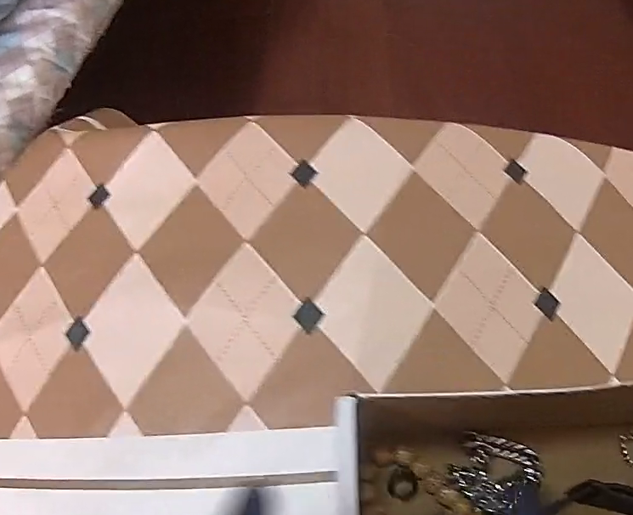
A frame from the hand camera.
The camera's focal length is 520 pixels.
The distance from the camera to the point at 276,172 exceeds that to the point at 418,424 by 4 inches.
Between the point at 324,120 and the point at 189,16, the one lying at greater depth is the point at 189,16.
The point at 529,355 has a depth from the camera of 9 inches.
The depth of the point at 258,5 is 43 inches.
